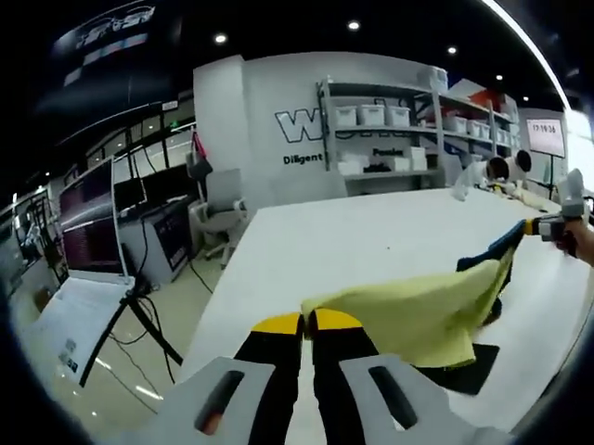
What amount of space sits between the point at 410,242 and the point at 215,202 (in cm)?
209.6

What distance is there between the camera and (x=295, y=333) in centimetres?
8.4

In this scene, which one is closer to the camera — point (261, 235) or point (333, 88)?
point (261, 235)

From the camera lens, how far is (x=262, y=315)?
359mm

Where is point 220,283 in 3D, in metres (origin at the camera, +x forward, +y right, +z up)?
(0.474, -0.214, -0.163)

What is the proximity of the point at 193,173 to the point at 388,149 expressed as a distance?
107.07 inches

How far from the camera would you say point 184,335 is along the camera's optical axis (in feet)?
3.608

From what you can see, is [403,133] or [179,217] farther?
[403,133]

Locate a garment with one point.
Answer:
(418, 315)

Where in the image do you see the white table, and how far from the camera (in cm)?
(353, 246), 57.8 cm

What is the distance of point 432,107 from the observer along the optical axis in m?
2.287

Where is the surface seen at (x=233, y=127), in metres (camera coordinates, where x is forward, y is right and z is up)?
(2.155, -0.846, 1.180)

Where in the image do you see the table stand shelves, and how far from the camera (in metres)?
(390, 125), 1.927 metres

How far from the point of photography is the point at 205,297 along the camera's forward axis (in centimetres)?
152.4

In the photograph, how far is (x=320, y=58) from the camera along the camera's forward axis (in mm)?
2077

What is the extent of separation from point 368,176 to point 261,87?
1.864 m

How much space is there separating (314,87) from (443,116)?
7.513ft

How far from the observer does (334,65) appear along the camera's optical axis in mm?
2122

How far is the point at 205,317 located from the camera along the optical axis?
35.4 cm

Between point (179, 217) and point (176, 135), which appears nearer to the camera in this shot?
point (179, 217)
